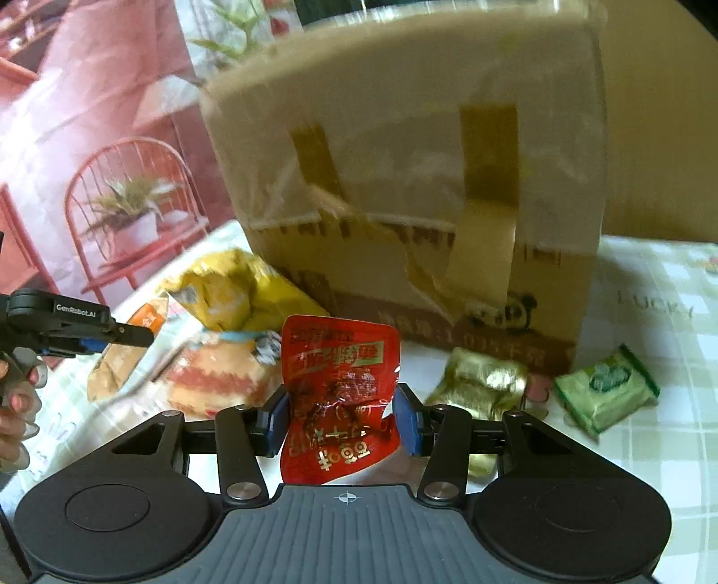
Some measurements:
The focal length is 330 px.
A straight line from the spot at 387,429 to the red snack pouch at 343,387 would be 3 centimeters long.
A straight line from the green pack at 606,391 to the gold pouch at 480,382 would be 9 centimeters long.
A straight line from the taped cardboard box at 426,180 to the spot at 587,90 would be 12 centimeters long.
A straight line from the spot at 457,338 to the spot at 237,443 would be 22 centimeters long.
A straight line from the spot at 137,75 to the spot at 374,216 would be 96 centimeters long.
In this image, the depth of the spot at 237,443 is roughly 7 centimeters.
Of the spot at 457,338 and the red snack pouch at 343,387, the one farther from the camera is the spot at 457,338.
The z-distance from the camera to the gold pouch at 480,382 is 20 centimeters.
